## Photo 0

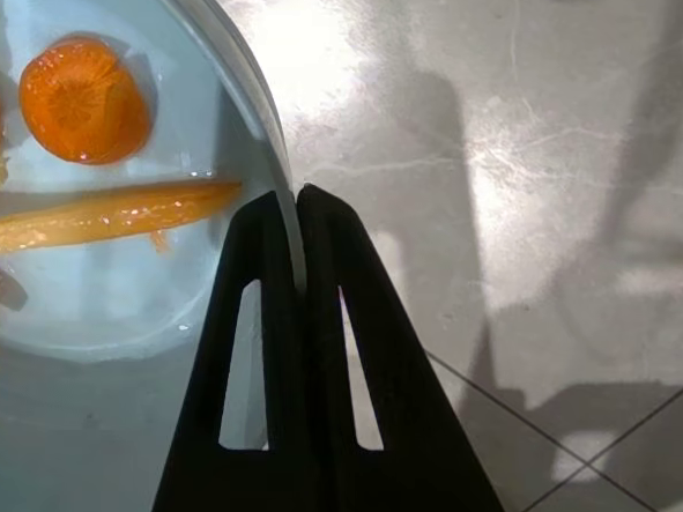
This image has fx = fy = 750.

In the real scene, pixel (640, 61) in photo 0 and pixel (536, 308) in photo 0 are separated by 19.1 centimeters, point to point.
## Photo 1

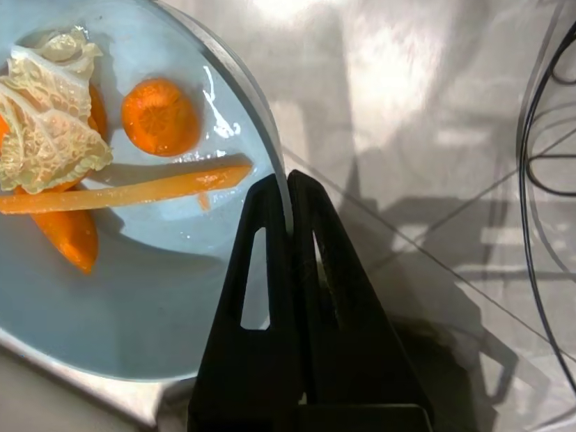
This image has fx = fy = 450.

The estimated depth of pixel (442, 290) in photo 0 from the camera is 60.3 centimeters.
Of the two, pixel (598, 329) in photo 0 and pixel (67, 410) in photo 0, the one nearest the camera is pixel (67, 410) in photo 0.
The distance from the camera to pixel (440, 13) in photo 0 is 51.9 centimeters.
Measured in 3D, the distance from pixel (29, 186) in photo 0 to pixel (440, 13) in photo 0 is 42.4 centimeters.
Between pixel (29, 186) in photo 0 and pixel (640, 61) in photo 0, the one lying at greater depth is pixel (640, 61) in photo 0.
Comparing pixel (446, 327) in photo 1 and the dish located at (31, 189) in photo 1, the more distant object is pixel (446, 327) in photo 1.
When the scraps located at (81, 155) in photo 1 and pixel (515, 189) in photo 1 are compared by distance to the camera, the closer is the scraps located at (81, 155) in photo 1.
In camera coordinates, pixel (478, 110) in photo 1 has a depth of 52.6 centimeters.
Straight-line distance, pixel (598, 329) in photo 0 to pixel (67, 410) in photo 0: 51.3 centimeters.
